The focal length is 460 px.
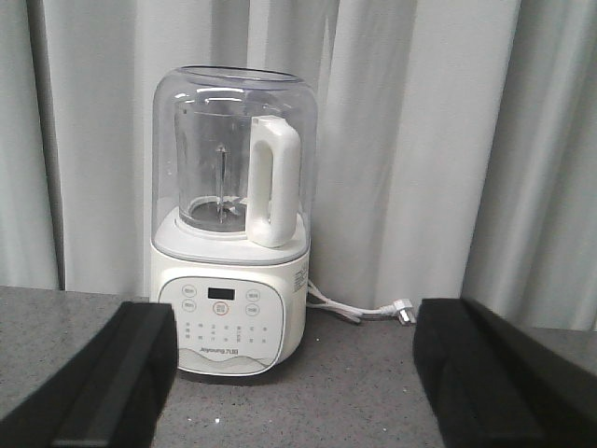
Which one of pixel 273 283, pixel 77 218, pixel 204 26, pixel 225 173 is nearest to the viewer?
pixel 273 283

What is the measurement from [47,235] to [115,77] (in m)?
0.27

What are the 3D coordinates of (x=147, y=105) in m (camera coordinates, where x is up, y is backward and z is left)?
(0.142, -0.655, 0.211)

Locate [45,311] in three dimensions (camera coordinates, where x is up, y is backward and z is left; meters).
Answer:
(-0.155, -0.692, 0.374)

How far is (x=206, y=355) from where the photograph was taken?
1.809 feet

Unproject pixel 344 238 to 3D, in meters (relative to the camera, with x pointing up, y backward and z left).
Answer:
(-0.049, -0.715, -0.071)

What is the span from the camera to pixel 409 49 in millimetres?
650

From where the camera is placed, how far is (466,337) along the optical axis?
0.09 m

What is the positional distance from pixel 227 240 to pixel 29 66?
379 mm

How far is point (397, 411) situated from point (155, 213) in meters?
0.39

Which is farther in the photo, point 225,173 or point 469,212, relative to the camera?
point 469,212

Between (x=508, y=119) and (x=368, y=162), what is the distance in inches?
8.09

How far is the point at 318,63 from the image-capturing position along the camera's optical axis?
26.22 inches

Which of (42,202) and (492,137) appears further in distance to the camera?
(42,202)

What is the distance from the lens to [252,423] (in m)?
0.52

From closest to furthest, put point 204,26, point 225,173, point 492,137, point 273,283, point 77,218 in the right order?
point 273,283 → point 225,173 → point 204,26 → point 492,137 → point 77,218

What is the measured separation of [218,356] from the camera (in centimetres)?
55.1

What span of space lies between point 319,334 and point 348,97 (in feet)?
1.13

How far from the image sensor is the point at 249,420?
1.727 ft

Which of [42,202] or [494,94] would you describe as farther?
[42,202]

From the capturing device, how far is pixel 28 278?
29.23 inches

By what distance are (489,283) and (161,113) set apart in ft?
1.82

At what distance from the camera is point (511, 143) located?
67.6 centimetres
